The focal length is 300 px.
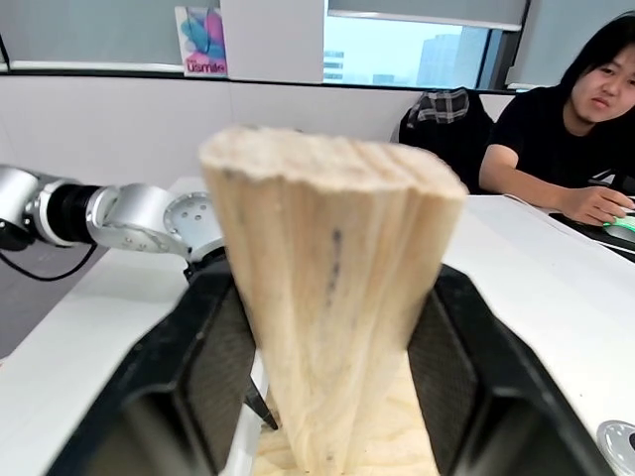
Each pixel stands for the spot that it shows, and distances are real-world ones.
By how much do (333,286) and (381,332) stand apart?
2.0 centimetres

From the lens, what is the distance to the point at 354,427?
0.104 meters

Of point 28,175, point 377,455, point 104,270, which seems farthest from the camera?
point 104,270

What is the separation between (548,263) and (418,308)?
1.822 feet

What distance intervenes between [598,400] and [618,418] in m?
0.021

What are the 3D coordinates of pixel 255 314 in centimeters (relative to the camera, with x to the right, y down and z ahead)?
(-1.6, 1.5, 7.2)

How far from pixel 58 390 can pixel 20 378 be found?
0.043m

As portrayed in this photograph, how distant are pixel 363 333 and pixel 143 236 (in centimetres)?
28.2

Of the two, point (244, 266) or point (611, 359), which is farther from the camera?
point (611, 359)

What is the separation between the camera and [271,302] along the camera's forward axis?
68mm

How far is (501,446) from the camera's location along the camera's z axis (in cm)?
5.5

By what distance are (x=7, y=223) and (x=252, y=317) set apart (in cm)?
34.9

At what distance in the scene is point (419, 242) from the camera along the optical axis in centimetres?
6.0

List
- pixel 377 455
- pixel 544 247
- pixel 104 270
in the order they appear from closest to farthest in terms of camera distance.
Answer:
1. pixel 377 455
2. pixel 104 270
3. pixel 544 247

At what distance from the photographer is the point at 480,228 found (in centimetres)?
60.3

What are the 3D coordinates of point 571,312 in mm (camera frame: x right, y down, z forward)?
(323, 77, 389)

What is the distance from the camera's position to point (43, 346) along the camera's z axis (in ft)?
0.979

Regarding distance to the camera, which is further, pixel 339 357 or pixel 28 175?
pixel 28 175

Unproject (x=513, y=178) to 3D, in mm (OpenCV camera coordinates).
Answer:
(498, -192, 783)

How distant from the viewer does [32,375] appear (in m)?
0.271

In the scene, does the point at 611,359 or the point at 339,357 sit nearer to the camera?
the point at 339,357

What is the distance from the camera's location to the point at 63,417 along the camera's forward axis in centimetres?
24.2

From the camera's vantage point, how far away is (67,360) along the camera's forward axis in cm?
28.7
